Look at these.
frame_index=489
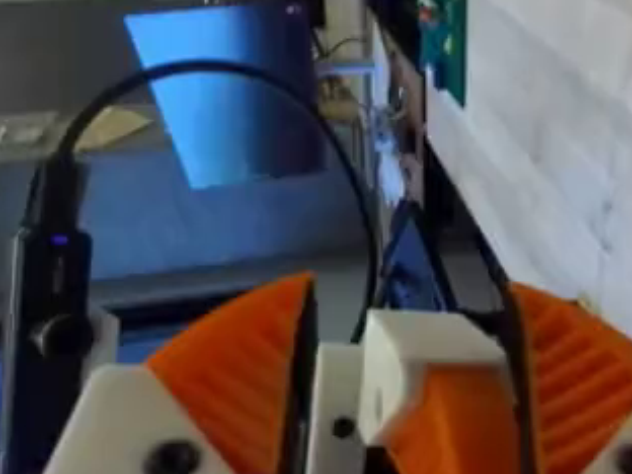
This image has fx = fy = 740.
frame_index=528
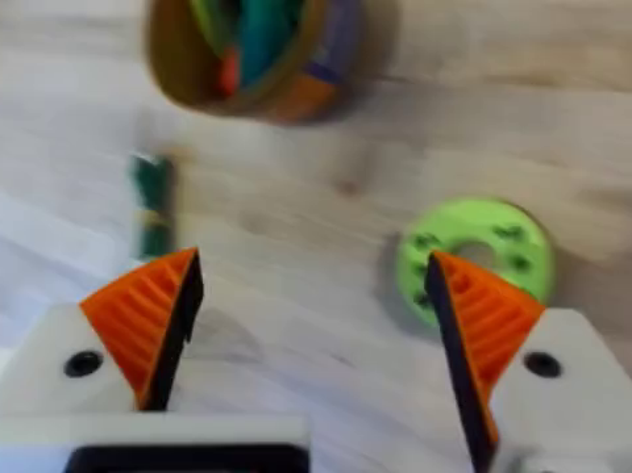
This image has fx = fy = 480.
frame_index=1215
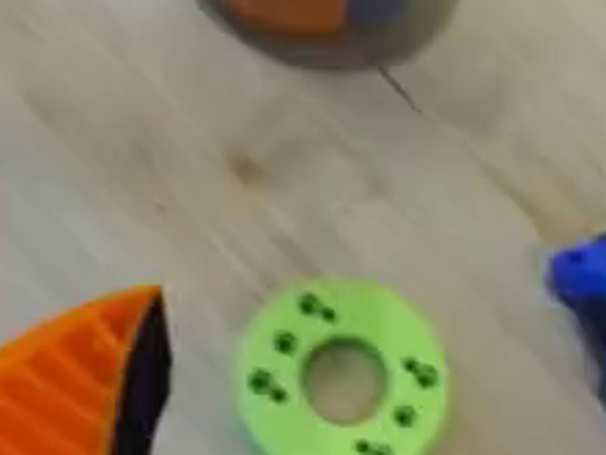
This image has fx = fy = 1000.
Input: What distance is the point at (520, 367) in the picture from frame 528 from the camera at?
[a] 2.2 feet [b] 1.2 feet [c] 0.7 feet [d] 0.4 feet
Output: [d]
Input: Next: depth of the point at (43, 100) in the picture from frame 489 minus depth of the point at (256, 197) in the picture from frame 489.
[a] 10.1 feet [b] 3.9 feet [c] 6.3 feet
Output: [b]
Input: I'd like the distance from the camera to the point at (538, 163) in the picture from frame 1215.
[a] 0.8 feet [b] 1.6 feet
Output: [b]
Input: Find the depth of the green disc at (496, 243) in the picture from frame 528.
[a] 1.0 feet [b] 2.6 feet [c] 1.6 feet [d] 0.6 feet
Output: [a]
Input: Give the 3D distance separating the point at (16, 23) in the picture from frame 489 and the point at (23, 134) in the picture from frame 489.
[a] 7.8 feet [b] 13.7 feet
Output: [a]
